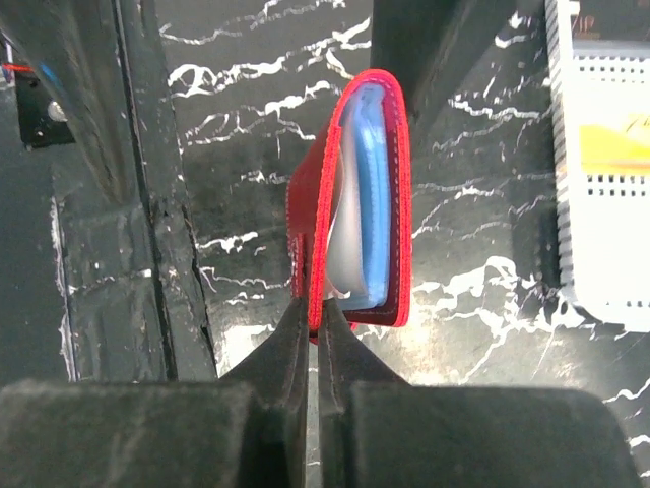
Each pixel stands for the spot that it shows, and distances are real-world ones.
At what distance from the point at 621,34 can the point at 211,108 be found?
11.96 inches

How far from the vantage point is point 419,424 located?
1.23 inches

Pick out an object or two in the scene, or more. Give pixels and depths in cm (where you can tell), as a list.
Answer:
- blue card (376, 193): 12.5 cm
- holder (310, 219)
- orange card (638, 142): 29.8 cm
- basket (640, 305): 28.3 cm
- grey card (342, 249): 12.5 cm

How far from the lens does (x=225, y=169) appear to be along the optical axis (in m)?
0.325

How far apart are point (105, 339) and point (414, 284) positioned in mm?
219

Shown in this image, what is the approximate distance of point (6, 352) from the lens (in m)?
0.300

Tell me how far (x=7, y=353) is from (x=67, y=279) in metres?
0.063

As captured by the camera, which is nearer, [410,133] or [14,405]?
[14,405]

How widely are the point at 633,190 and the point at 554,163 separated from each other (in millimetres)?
57

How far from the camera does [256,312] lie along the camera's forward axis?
0.997 feet

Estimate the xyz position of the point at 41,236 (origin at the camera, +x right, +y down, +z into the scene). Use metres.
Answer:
(-0.207, -0.005, 0.316)

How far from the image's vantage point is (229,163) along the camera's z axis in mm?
326

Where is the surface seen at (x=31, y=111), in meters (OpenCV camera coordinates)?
(-0.224, -0.101, 0.332)

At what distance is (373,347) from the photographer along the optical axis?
298 millimetres

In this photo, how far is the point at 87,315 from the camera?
1.005 ft

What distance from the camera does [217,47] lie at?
0.345 m

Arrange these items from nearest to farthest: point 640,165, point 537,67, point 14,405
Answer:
point 14,405
point 640,165
point 537,67

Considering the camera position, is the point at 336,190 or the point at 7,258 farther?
the point at 7,258
